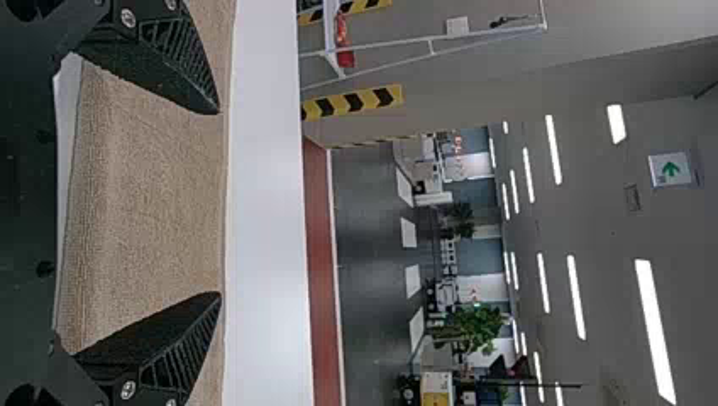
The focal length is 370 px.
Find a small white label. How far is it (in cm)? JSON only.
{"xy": [671, 173], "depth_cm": 256.3}
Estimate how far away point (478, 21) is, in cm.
212.8
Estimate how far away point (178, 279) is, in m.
0.323
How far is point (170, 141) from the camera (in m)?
0.330
